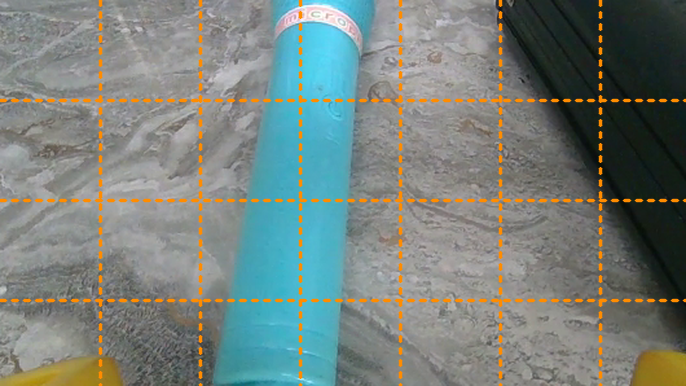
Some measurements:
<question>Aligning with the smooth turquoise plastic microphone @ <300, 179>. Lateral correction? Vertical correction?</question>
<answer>left 0.9 in / up 0.3 in</answer>
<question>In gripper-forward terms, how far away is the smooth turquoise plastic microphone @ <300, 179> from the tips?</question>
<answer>~2.9 in</answer>
